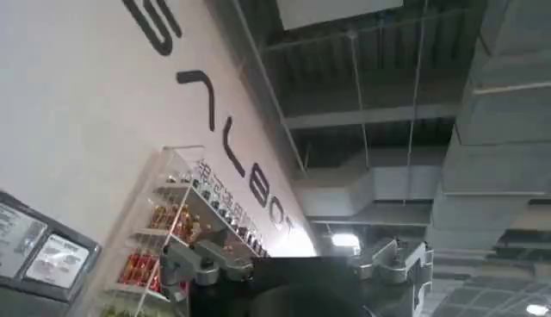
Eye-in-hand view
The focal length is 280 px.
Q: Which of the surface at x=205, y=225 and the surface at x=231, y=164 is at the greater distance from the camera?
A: The surface at x=231, y=164
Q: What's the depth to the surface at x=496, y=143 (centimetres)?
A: About 223 cm
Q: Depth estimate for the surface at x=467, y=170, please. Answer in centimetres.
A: About 255 cm
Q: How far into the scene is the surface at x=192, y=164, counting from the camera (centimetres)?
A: About 215 cm
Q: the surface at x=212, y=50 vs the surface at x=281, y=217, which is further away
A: The surface at x=281, y=217
